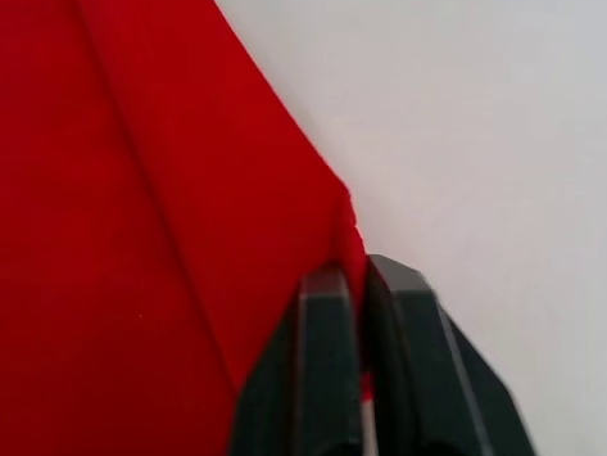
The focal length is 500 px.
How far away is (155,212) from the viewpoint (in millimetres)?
131

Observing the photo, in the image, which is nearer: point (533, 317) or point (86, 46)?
point (533, 317)

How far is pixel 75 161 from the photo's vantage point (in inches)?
5.45

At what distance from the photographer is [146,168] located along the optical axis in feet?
0.439

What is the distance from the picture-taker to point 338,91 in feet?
0.474

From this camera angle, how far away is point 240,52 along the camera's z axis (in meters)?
0.147

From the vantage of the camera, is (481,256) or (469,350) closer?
(469,350)

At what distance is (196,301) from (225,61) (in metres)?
0.070

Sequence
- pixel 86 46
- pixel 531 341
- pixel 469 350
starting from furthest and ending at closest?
pixel 86 46, pixel 531 341, pixel 469 350

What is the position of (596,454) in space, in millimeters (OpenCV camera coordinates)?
(58, 45, 96)

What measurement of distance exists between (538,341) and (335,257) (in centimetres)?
4.9

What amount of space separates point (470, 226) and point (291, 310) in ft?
0.208

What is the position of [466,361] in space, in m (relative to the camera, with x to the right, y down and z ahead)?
(0.022, 0.018, 0.065)

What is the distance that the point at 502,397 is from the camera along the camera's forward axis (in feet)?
0.204

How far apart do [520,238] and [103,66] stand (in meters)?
0.125

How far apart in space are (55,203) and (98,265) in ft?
0.073

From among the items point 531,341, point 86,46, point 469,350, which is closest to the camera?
point 469,350

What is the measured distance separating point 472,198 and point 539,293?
28 millimetres

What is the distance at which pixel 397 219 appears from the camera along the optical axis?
121 mm

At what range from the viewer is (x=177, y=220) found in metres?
0.126

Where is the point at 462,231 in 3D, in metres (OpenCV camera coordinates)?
(0.039, 0.001, 0.121)

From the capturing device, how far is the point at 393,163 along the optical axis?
0.130 m

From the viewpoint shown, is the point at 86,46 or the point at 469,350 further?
the point at 86,46
